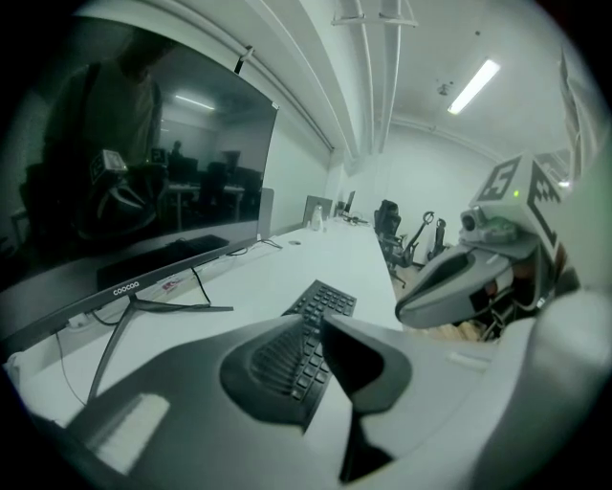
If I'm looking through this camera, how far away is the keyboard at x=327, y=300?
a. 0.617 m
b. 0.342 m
b
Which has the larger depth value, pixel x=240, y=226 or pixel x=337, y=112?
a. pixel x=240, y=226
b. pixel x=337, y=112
b
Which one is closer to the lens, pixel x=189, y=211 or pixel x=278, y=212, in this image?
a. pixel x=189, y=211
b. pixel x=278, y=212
a
